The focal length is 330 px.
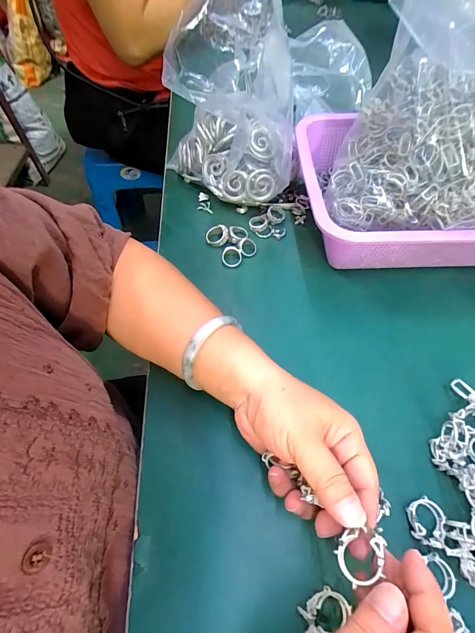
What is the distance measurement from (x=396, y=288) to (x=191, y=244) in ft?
0.814

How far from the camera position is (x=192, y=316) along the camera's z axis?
27.4 centimetres

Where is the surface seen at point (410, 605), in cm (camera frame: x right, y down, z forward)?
(8.4, 14.0, 15.9)

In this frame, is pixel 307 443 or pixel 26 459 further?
pixel 307 443

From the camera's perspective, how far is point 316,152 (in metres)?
0.462

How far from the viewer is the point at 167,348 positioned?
282mm

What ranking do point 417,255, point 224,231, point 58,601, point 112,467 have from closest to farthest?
point 58,601, point 112,467, point 417,255, point 224,231

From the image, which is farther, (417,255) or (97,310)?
(417,255)

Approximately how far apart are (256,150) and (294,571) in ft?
1.359

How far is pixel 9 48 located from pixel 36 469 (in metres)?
2.555

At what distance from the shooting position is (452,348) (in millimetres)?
330

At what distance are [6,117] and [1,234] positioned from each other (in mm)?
1606

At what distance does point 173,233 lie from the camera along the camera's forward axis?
41.9cm

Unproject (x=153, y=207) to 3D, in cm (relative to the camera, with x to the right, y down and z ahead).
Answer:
(-34.9, -45.3, 135.3)

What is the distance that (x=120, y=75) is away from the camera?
68.9 centimetres

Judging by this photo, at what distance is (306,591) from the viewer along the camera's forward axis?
0.747 ft

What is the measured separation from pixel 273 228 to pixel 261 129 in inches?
4.56

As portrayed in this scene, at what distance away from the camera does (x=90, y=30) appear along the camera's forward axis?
0.627 meters

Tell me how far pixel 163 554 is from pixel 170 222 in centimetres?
35.2

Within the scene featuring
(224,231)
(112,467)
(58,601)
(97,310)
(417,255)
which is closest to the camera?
(58,601)

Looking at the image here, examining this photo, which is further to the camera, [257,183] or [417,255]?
[257,183]

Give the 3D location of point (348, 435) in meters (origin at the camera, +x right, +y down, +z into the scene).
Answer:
(0.074, 0.080, 0.219)

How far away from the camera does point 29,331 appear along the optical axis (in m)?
0.202
